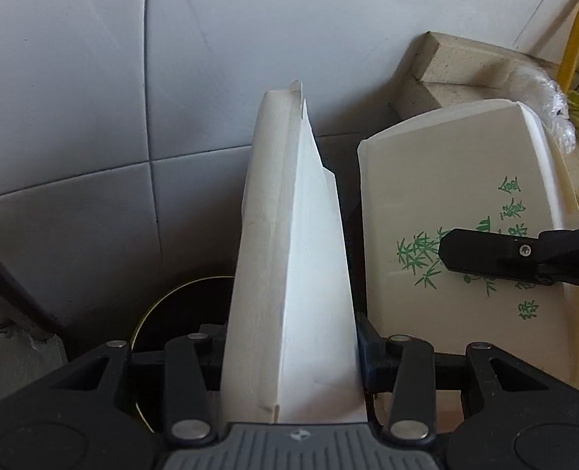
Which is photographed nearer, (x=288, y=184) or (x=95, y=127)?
(x=288, y=184)

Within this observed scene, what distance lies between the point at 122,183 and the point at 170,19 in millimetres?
139

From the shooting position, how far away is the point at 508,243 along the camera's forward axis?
13.5 cm

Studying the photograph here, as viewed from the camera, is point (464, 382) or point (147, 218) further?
point (147, 218)

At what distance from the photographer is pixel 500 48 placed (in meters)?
0.278

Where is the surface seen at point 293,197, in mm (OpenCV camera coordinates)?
(1, -11, 111)

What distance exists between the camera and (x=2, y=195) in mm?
215

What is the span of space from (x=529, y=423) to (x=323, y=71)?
24.8 centimetres

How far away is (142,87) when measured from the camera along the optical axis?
204 millimetres

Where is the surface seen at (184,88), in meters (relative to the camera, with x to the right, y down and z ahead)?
(-0.067, -0.093, 0.219)

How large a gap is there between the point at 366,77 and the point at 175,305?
32.1cm

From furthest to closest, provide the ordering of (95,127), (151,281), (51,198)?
(151,281), (51,198), (95,127)

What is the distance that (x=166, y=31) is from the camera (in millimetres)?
177

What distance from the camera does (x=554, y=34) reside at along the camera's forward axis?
0.917 ft

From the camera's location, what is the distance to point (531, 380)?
7.0 cm

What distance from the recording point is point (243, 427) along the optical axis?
0.201 ft

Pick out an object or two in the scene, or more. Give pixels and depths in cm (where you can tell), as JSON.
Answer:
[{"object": "white takeout box", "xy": [290, 276], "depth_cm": 10.0}, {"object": "trash bin", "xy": [176, 326]}]

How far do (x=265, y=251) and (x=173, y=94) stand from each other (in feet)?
0.539
